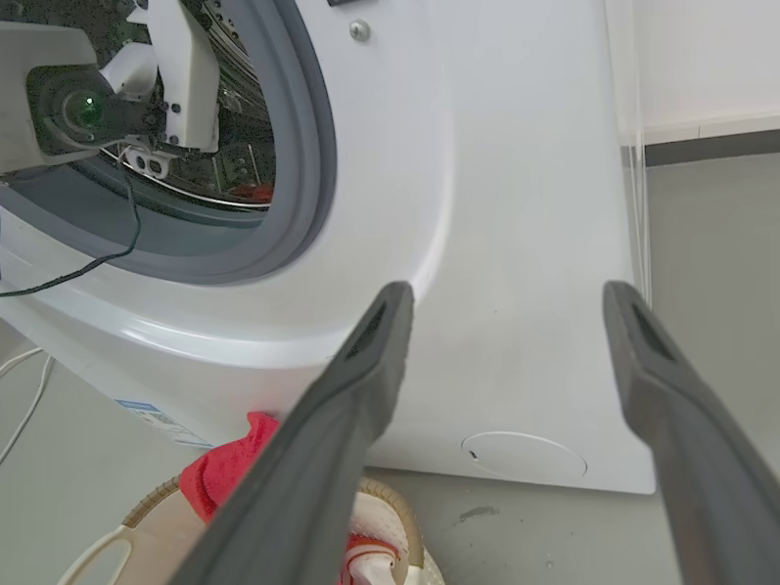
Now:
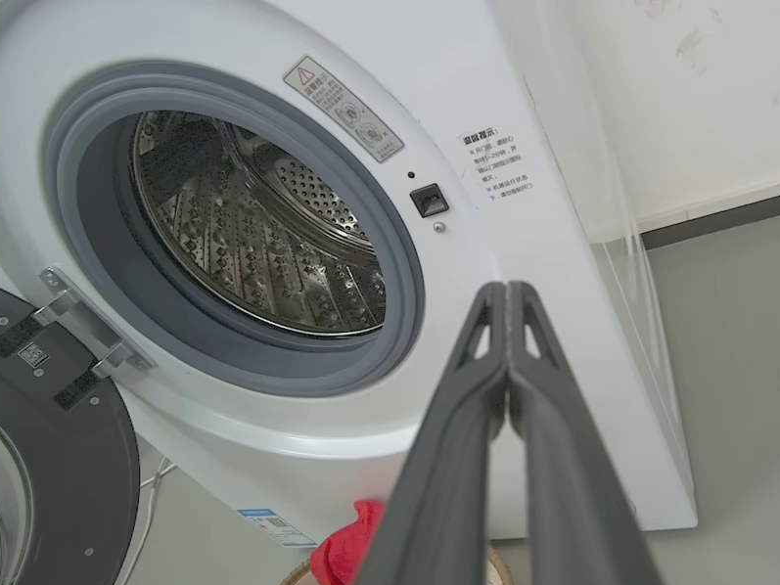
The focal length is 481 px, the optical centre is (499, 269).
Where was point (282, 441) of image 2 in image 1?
[164, 335]
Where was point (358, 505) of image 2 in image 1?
[252, 417]
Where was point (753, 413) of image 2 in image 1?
[737, 370]
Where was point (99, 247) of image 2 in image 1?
out of view
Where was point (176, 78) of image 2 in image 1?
out of view
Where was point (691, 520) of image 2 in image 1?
[649, 486]
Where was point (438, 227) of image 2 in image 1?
[358, 30]
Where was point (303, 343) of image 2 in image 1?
[187, 209]
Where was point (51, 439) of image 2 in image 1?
out of view
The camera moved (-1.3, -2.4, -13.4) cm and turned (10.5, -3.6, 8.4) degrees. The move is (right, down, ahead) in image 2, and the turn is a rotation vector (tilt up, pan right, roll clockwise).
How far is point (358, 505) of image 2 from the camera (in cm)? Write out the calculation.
In image 1: (252, 417)
Lens distortion: small
Corrected for the turn = (252, 417) rotated by (-10.5, 3.6, -8.4) degrees = (302, 550)
Shift in x = 302 − 358 = -56 px
Pixels from centre = 302 − 499 = -197 px
Depth = (focal length × move right − pixels from centre × move ahead) / shift = (481 × (-1.3) − (-197) × (-13.4)) / (-56) = (-625.3 − 2639.8) / (-56) = -3265.1 / (-56) = 58.3 cm
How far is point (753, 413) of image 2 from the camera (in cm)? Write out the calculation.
In image 1: (737, 370)
Lens distortion: small
Corrected for the turn = (737, 370) rotated by (-10.5, 3.6, -8.4) degrees = (810, 430)
Shift in x = 810 − 753 = 57 px
Pixels from centre = 810 − 499 = 311 px
Depth = (focal length × move right − pixels from centre × move ahead) / shift = (481 × (-1.3) − 311 × (-13.4)) / 57 = (-625.3 − (-4167.4)) / 57 = 3542.1 / 57 = 62.1 cm
